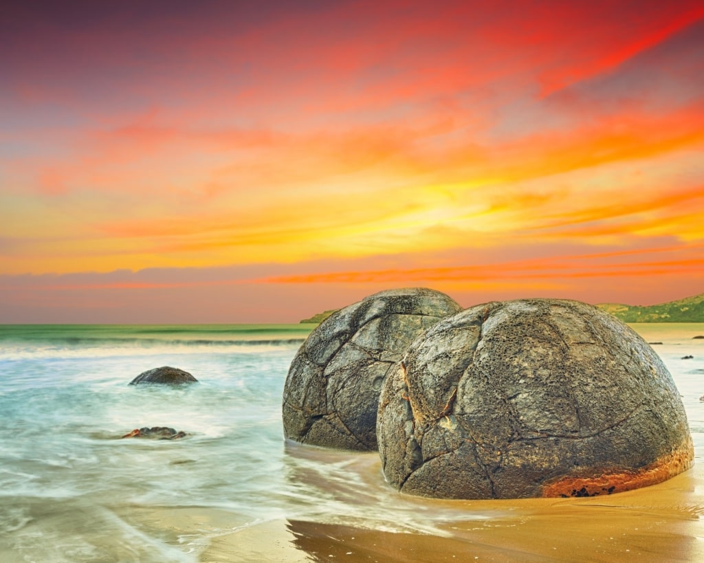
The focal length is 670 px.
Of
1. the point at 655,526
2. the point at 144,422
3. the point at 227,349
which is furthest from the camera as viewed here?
the point at 227,349

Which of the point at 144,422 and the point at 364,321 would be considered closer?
the point at 364,321

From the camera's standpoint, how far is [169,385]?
53.9 feet

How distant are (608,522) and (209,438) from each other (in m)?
6.12

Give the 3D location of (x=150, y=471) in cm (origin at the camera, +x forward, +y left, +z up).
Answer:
(707, 212, -201)

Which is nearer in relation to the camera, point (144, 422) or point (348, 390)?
point (348, 390)

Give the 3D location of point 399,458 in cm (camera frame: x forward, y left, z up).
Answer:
(567, -40, -150)

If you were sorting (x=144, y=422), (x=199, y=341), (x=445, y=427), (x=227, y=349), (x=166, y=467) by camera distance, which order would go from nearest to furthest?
(x=445, y=427), (x=166, y=467), (x=144, y=422), (x=227, y=349), (x=199, y=341)

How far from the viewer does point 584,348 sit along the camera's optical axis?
17.5 ft

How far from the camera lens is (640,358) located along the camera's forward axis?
561 cm

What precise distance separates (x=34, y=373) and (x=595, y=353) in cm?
2097

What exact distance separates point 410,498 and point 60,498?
3168 millimetres

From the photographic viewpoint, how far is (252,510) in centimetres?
548

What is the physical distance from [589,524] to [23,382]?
59.3 feet

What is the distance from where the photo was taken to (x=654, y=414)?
17.5 feet

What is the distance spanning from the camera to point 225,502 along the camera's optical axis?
18.8 feet

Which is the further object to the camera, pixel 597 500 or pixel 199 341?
pixel 199 341

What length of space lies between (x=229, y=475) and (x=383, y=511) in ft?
7.50

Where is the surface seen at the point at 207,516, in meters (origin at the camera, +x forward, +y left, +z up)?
(5.25, 1.13, -1.84)

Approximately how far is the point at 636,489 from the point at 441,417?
5.11 ft

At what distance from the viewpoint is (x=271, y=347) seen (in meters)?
39.9

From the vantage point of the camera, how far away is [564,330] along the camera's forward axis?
5.45m

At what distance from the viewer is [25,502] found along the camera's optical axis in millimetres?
5961
